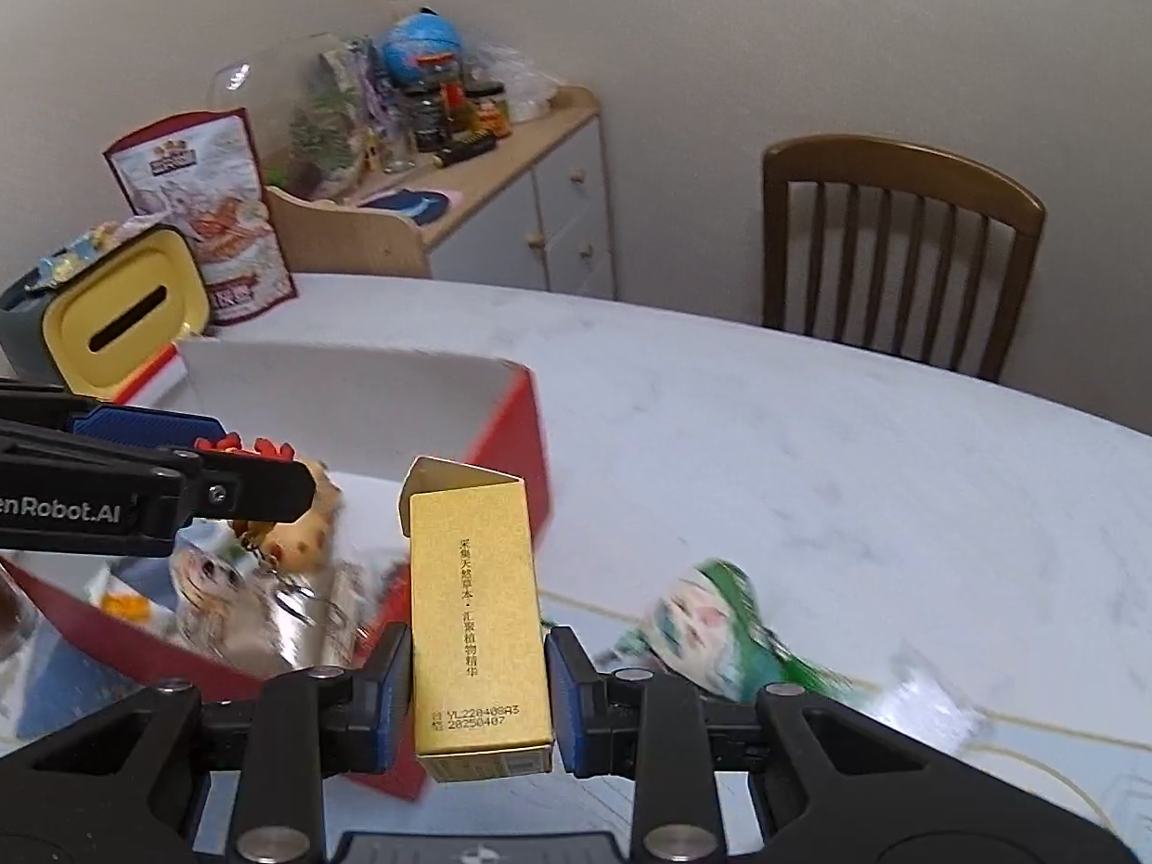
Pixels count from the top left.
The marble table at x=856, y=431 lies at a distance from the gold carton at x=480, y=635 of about 404 mm.
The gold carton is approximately 26 mm in width.
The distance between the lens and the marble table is 435 mm.
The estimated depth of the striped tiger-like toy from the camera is 382 mm.
